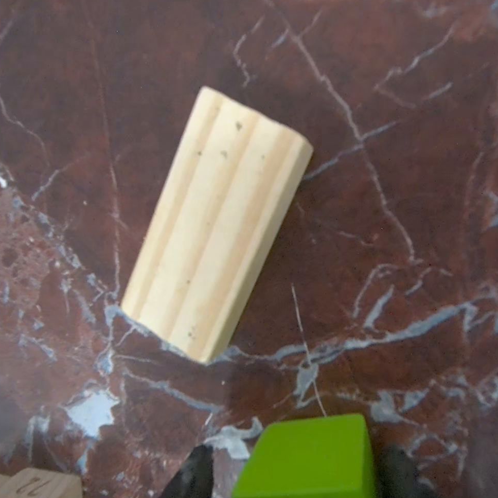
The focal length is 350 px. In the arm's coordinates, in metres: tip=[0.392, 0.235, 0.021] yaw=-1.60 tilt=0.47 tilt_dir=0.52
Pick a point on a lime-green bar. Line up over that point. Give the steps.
Lime-green bar: pixel (312, 491)
Going straight down, the gripper lands at: (288, 462)
Gap right in the image ≈ 0.010 m
Gap up in the image ≈ 0.006 m (measured parallel to the ground, though from here the point appears below the landing spot)
Image right, in the arm's axes = (cos(yaw), sin(yaw)) = (cos(-1.60), sin(-1.60)) = (-0.029, -1.000)
Image up, in the arm's axes = (-sin(yaw), cos(yaw)) = (1.000, -0.029)
Move = gap right × image right + gap up × image up = 0.010 × (-0.029, -1.000) + 0.006 × (1.000, -0.029) = (0.006, -0.010) m
Goal = tip + move = (0.392, 0.235) + (0.006, -0.010) = (0.398, 0.225) m
Distance to move = √(0.006² + (-0.010)²) = 0.012 m
Lined up before moving (within 0.02 m)? 0.012 < 0.02, so yes
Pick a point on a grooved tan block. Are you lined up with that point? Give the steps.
Grooved tan block: pixel (214, 224)
Going straight down, the gripper lands at: (288, 462)
Gap right in the image ≈ -0.018 m
Gap up in the image ≈ 0.061 m
Image right, in the arm's axes = (cos(yaw), sin(yaw)) = (cos(-1.60), sin(-1.60)) = (-0.029, -1.000)
Image up, in the arm's axes = (-sin(yaw), cos(yaw)) = (1.000, -0.029)
Move = gap right × image right + gap up × image up = -0.018 × (-0.029, -1.000) + 0.061 × (1.000, -0.029) = (0.062, 0.016) m
Goal = tip + move = (0.392, 0.235) + (0.062, 0.016) = (0.454, 0.251) m
Distance to move = √(0.062² + 0.016²) = 0.064 m
Lined up (within 0.02 m)? 0.064 ≥ 0.02, so no
